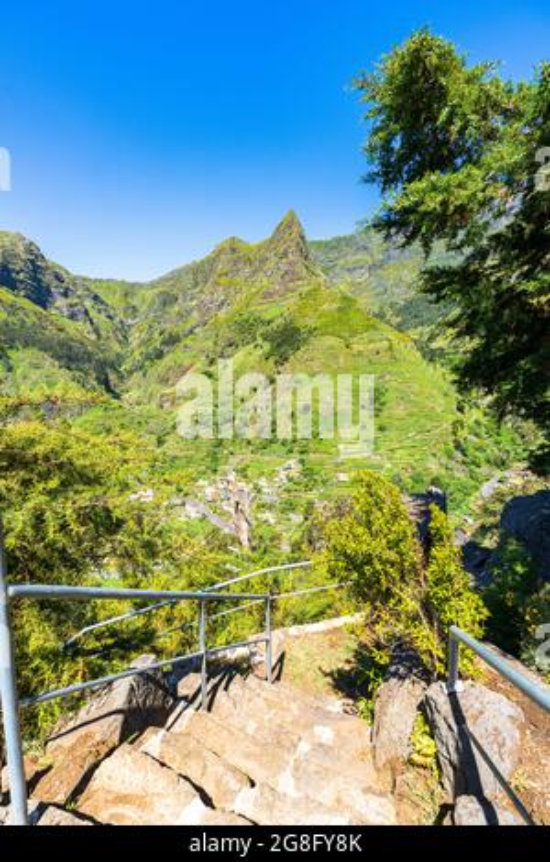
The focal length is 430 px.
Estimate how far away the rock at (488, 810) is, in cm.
217.8
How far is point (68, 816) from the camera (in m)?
1.827
